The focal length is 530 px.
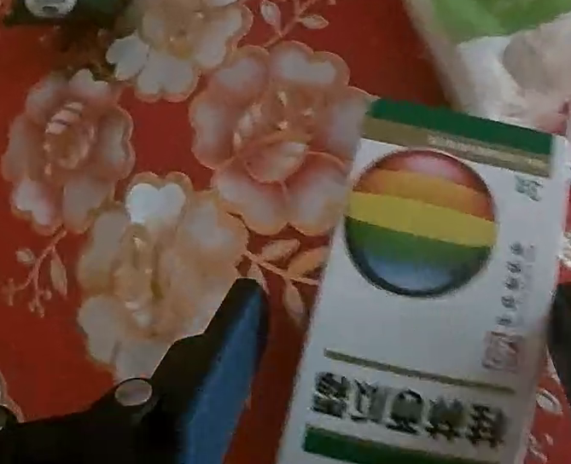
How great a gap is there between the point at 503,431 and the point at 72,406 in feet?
0.396

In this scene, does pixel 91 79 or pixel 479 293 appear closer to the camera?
pixel 479 293

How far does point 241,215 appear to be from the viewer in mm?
151

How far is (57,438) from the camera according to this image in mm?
80

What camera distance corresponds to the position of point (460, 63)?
0.130 m

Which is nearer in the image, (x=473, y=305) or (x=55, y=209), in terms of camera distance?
(x=473, y=305)

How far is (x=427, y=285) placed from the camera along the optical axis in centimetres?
10.9

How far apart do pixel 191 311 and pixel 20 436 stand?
7.2cm

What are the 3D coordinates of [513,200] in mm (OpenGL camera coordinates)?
(51, 6, -110)

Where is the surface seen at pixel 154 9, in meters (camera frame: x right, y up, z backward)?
(-0.052, 0.079, -0.178)

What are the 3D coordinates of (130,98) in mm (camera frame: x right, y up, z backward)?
(-54, 43, -169)

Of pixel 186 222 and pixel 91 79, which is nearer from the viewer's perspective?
pixel 186 222

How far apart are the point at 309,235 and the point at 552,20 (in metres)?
0.093

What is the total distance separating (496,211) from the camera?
110 millimetres

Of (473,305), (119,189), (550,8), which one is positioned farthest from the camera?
(119,189)

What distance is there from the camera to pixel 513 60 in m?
0.127

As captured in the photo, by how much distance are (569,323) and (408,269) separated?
36mm

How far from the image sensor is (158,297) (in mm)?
149

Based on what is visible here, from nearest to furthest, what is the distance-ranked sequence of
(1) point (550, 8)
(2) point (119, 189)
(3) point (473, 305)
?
(3) point (473, 305) < (1) point (550, 8) < (2) point (119, 189)

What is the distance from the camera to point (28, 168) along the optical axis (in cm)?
17.0

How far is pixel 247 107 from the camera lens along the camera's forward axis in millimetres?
159

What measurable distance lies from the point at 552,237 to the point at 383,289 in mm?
40

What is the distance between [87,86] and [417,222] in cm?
12.8
